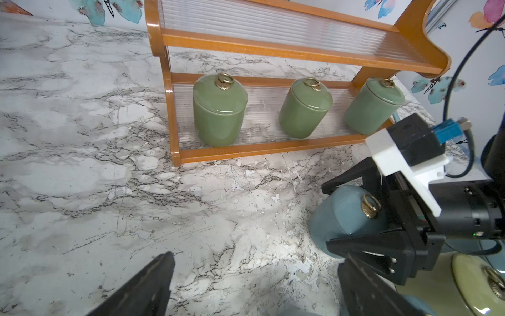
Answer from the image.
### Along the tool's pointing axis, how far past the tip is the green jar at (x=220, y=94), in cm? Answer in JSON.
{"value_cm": 17.6}

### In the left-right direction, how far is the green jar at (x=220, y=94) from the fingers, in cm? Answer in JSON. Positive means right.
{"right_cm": -4.5}

